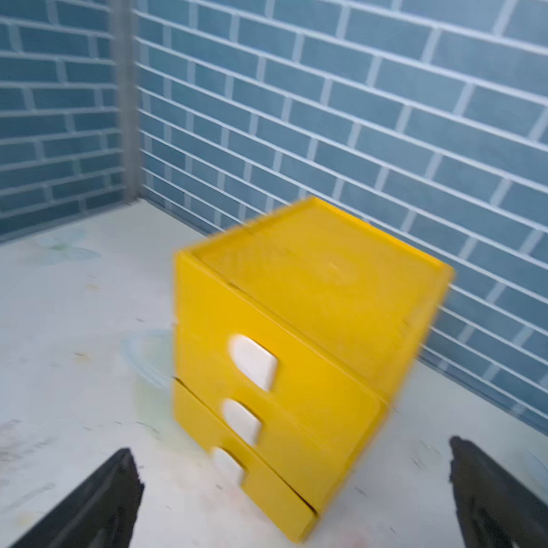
Does reaching the pulled-out bottom drawer located at (277, 499) mean moving the hand left or right?
A) right
B) left
B) left
What is the projected distance from the fingertips to the pulled-out bottom drawer located at (277, 499) along the approach direction?
A) 11.7 cm
B) 6.2 cm
C) 21.8 cm
A) 11.7 cm
